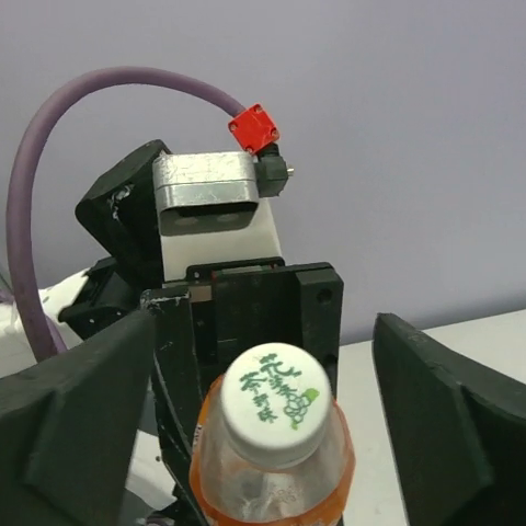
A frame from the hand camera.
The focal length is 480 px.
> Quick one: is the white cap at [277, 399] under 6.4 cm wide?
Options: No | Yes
Yes
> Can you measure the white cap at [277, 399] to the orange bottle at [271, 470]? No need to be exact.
2 cm.
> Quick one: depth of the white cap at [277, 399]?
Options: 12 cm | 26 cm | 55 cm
12 cm
